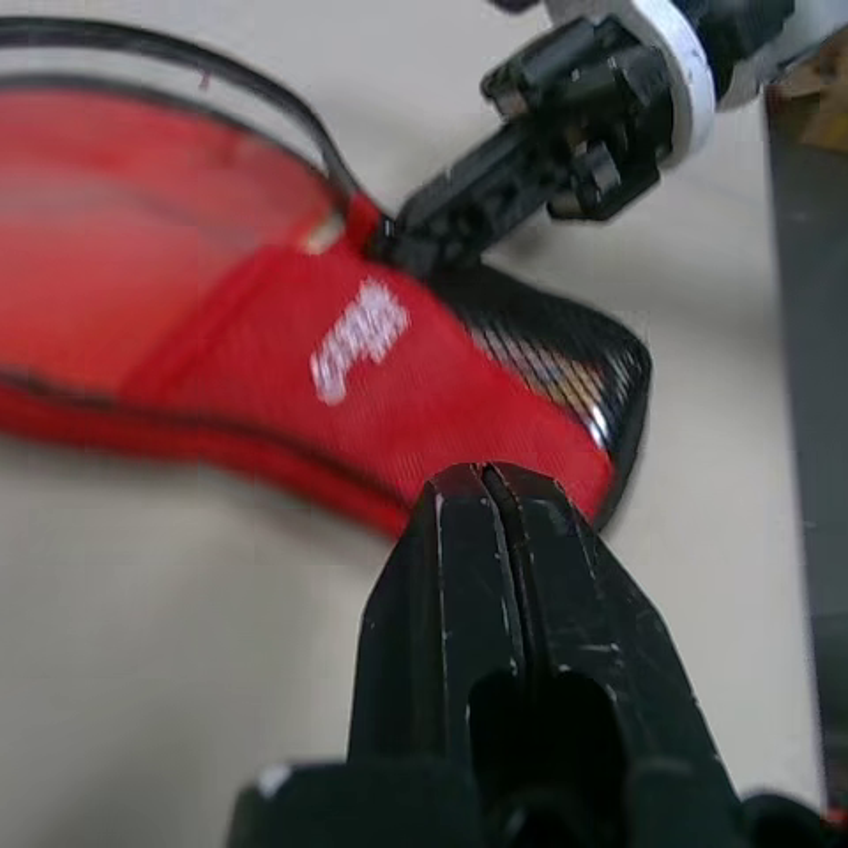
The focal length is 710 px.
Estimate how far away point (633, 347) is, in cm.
22.8
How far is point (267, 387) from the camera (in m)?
0.180
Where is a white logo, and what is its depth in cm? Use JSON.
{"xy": [371, 325], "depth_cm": 19.8}
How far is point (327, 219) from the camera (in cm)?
22.9
